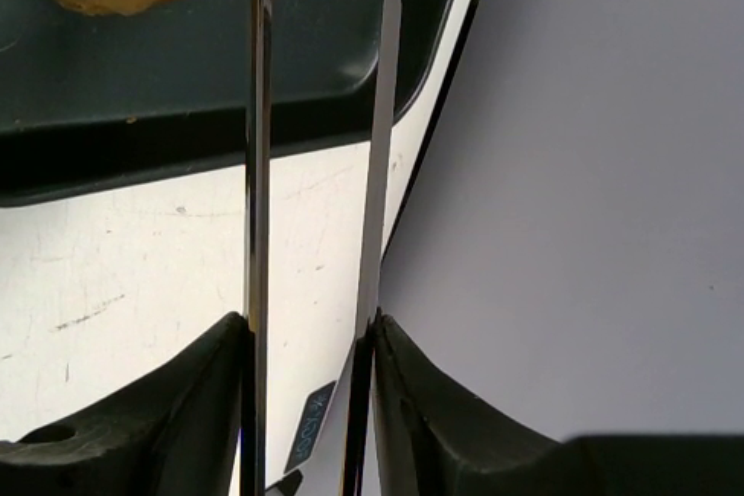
[request] If the camera pans right, will the tray at (5, 99) drift toward the middle of the frame?
(A) no
(B) yes
[reply] (A)
[request] If the robot kept only the left half of the image, would the part of the tray at (5, 99) still be visible?
(A) yes
(B) no
[reply] (A)
